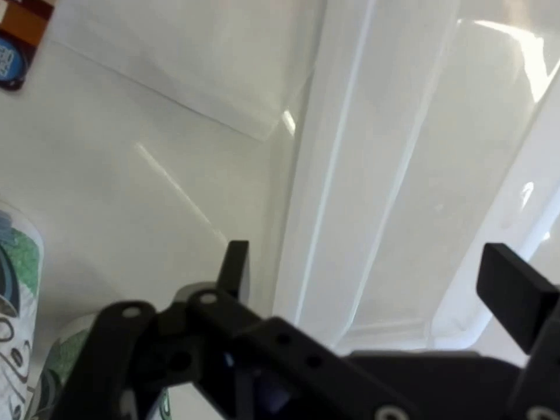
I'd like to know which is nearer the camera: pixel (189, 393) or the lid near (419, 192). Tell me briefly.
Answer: The closer one is the lid near (419, 192).
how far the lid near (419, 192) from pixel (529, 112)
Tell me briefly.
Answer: ~0.07 meters
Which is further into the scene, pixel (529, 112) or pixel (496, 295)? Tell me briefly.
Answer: pixel (529, 112)
